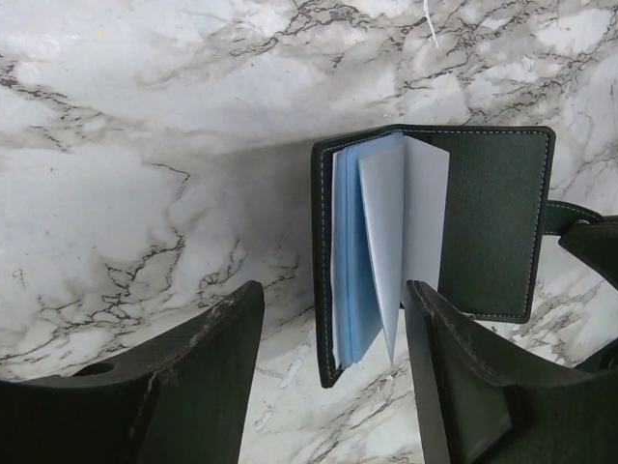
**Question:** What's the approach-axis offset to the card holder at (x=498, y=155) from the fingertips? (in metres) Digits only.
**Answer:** 0.076

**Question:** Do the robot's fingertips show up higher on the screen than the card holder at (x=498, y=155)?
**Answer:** no

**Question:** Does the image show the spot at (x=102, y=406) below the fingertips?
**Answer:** yes

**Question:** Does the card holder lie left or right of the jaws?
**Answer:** right

